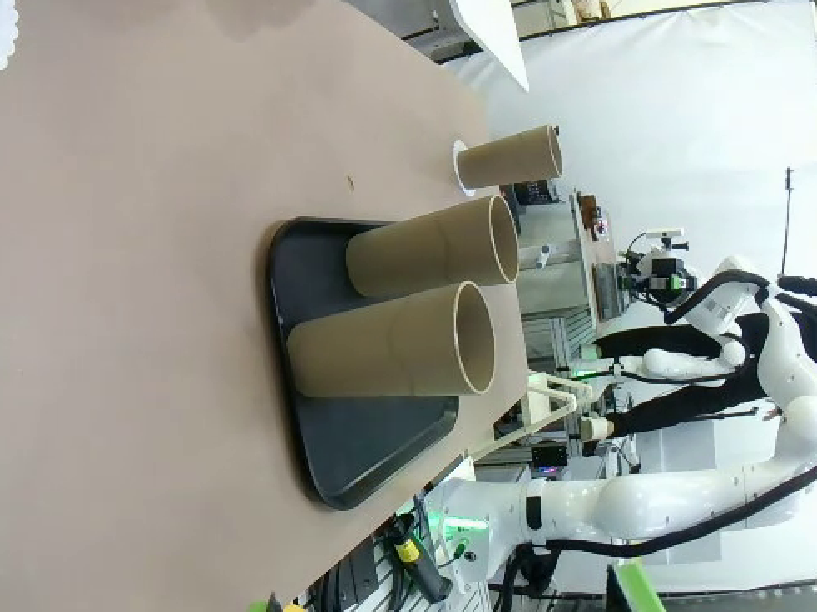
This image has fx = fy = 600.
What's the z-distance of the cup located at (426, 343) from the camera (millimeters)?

414 millimeters or so.

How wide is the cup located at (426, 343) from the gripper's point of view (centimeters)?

Best guess: 7.0 centimeters.

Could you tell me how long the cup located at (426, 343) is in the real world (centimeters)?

About 16.2 centimeters.

